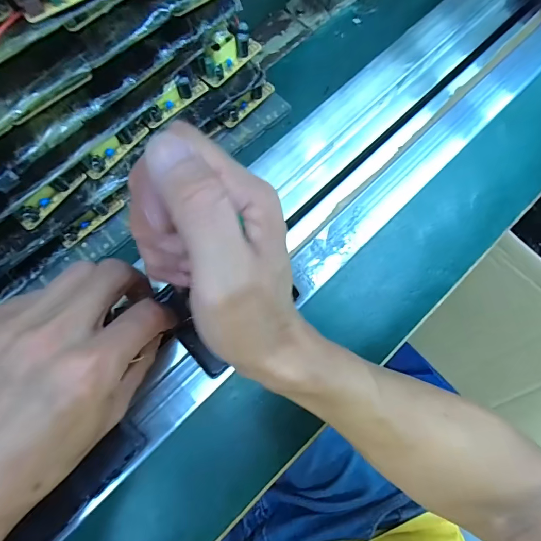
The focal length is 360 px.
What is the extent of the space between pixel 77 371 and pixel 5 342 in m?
0.04

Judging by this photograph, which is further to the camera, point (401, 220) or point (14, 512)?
point (401, 220)

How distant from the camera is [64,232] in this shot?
1.010 feet

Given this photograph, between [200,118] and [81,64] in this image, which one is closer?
[81,64]

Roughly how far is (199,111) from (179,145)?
205 millimetres

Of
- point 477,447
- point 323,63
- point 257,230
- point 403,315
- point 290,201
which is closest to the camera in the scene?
point 257,230

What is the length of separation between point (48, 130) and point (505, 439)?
1.219 ft

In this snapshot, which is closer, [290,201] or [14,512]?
[14,512]

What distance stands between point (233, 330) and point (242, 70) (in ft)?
0.90

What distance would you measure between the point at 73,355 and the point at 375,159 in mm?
264

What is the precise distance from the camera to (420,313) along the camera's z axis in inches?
12.98

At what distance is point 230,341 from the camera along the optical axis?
0.529 feet

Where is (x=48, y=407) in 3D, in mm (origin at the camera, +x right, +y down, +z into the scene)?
(-97, 60, 155)

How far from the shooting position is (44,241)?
292 millimetres

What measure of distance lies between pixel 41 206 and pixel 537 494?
1.344 feet

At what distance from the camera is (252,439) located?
0.31m

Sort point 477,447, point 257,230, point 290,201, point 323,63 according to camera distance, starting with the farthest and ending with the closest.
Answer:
point 323,63, point 290,201, point 477,447, point 257,230

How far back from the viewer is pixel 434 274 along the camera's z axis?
0.34 metres

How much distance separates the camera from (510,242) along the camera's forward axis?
1.246 feet

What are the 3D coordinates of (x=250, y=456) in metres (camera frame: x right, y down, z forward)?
(-0.017, 0.160, 0.307)

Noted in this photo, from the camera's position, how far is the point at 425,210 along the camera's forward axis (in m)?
0.35

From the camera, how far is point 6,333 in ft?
0.54

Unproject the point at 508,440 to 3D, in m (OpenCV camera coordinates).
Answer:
(0.154, 0.110, 0.230)
